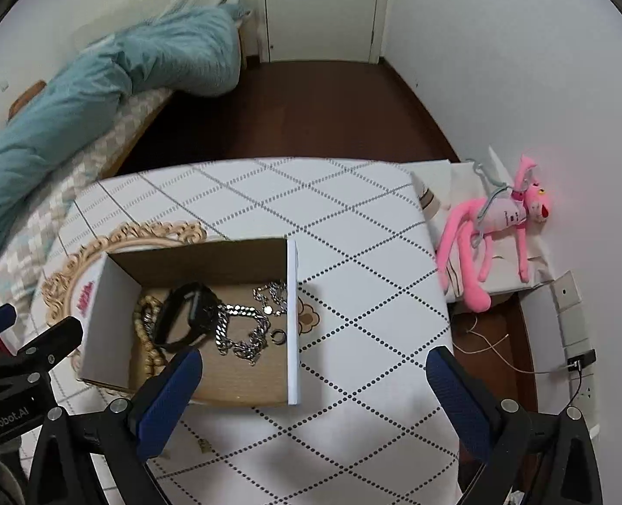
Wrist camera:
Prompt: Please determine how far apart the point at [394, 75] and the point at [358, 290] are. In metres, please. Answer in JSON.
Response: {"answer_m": 1.883}

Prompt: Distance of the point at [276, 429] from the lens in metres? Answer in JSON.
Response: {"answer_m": 0.187}

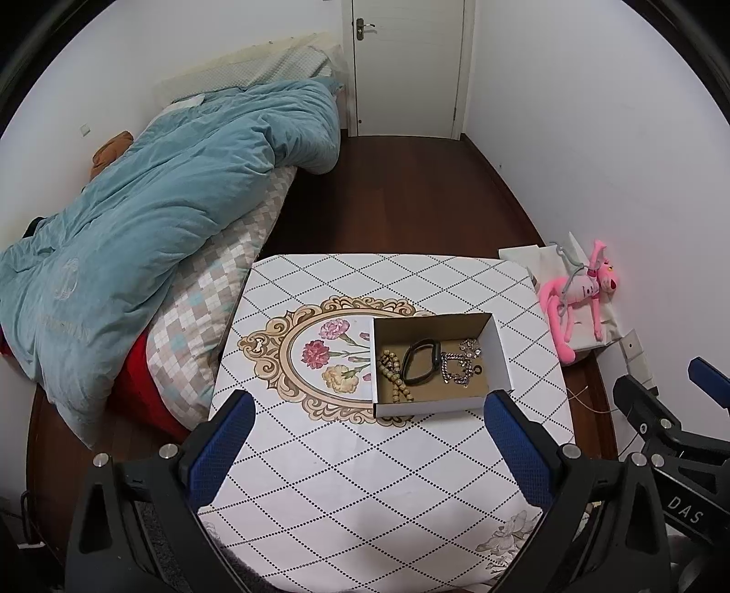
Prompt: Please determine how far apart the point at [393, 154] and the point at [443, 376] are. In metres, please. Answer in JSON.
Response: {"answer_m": 1.825}

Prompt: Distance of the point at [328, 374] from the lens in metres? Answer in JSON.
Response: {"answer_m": 0.403}

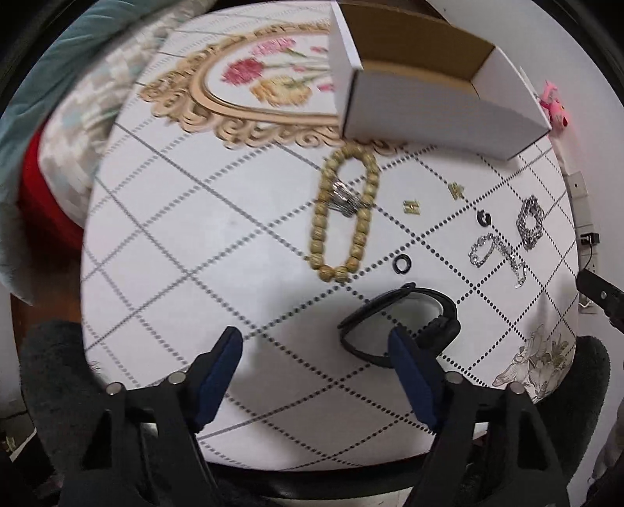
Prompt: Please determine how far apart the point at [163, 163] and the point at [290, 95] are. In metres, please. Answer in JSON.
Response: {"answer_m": 0.123}

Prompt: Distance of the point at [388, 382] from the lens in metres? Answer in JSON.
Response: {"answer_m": 0.149}

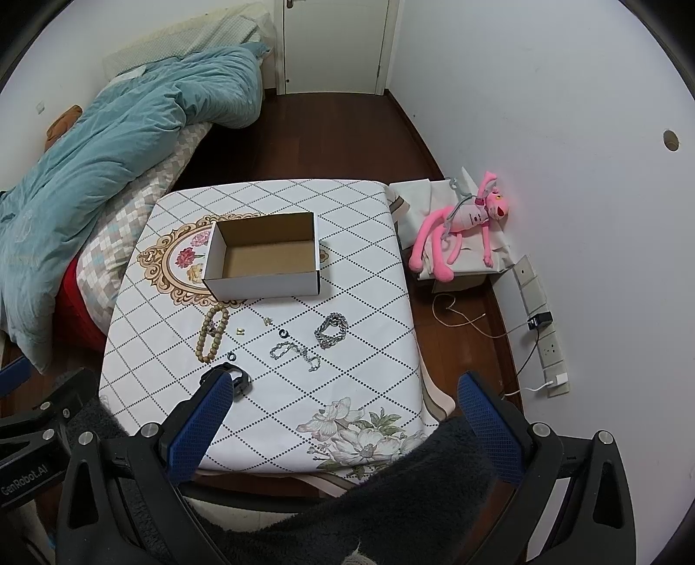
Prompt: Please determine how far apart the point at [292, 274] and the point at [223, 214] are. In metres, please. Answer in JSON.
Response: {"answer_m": 0.271}

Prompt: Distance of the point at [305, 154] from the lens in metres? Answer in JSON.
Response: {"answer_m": 1.336}

